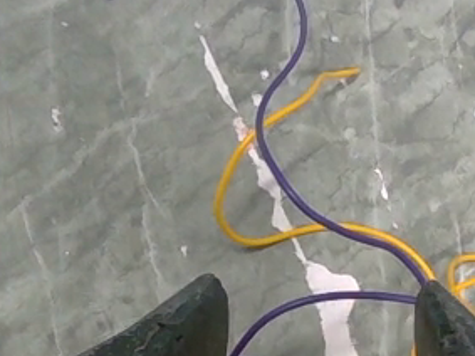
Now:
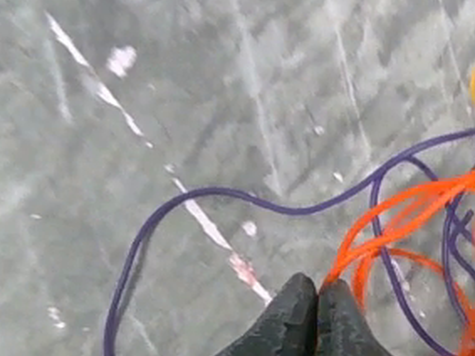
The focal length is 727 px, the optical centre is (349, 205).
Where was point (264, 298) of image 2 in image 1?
[257, 164]
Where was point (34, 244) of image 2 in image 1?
[55, 47]
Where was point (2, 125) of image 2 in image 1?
out of view
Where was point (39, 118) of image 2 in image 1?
out of view
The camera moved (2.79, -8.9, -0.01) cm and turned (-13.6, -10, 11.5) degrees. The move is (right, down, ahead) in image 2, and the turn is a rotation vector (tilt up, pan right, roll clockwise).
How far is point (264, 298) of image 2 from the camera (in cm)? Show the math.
In image 1: (257, 164)
Lens distortion: small
Corrected for the turn = (257, 164) rotated by (13.6, 10, -11.5) degrees = (359, -6)
Parallax in y = -6 - 298 = -304 px
Pixels from centre = -6 - 205 = -211 px
Depth = (focal length * move down - pixels from centre * move ahead) / parallax = (727 * (-8.9) - (-211) * (-0.01)) / (-304) = (-6470.3 - 2.11) / (-304) = -6472.41 / (-304) = 21.3 cm
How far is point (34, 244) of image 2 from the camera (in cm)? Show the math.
In image 1: (55, 47)
Lens distortion: small
Corrected for the turn = (55, 47) rotated by (13.6, 10, -11.5) degrees = (136, -78)
Parallax in y = -78 - 244 = -322 px
Pixels from centre = -78 - 205 = -283 px
Depth = (focal length * move down - pixels from centre * move ahead) / parallax = (727 * (-8.9) - (-283) * (-0.01)) / (-322) = (-6470.3 - 2.83) / (-322) = -6473.13 / (-322) = 20.1 cm
